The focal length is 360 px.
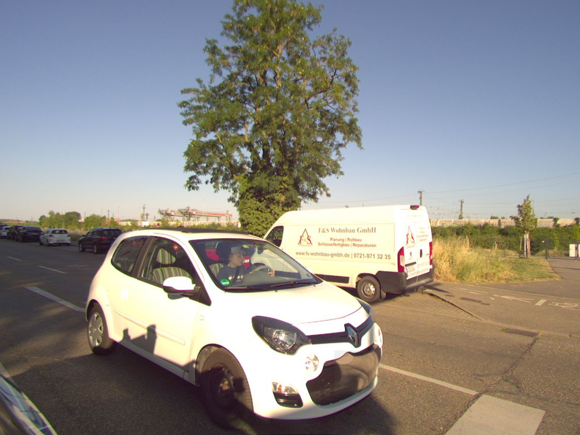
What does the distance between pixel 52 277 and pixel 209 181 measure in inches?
567

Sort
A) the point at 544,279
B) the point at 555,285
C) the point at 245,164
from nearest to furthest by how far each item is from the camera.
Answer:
the point at 555,285 → the point at 544,279 → the point at 245,164

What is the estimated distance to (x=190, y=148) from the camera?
64.1 feet

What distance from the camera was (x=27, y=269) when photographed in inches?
513

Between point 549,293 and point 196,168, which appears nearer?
point 549,293

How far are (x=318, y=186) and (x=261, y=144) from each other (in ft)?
14.9

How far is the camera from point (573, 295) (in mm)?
10077

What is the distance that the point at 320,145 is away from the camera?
21.0 metres

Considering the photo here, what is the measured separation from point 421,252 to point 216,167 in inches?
723

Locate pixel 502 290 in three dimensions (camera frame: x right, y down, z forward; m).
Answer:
(6.52, 2.17, 10.88)

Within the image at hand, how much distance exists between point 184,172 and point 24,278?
12938 mm

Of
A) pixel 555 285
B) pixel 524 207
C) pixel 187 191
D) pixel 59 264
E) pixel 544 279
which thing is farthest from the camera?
pixel 524 207

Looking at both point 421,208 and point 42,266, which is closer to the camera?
point 421,208

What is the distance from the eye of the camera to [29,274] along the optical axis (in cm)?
1174

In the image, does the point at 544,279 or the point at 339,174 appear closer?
the point at 544,279

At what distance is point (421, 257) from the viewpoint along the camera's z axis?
369 inches

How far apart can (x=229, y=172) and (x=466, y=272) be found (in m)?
15.1

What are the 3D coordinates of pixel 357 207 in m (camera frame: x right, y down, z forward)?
(1.87, -0.27, 9.88)

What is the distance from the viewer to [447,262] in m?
12.9

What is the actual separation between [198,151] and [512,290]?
16.4 metres

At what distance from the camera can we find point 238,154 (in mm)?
24427

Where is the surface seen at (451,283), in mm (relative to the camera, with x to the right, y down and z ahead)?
(5327, 2125, 11810)

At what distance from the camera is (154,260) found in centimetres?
410
